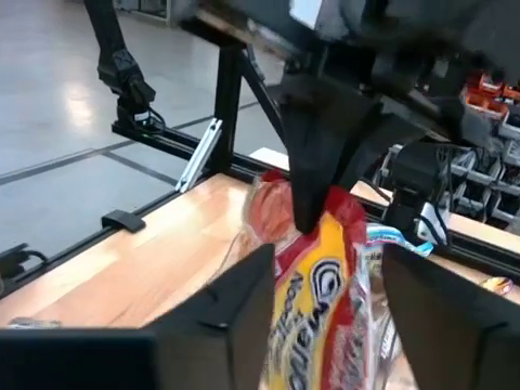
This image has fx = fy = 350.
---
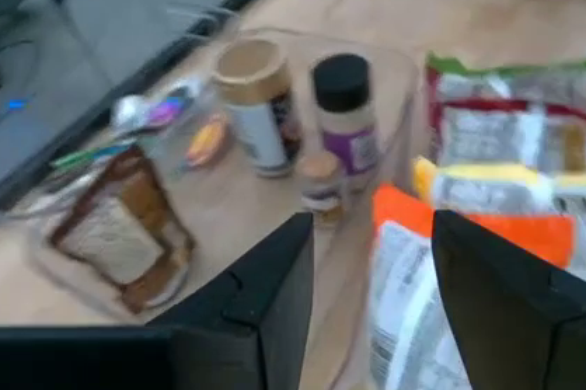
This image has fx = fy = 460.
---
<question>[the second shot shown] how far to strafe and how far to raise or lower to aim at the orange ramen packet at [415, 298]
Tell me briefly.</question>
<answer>3.4 cm right and 9.3 cm down, roughly.</answer>
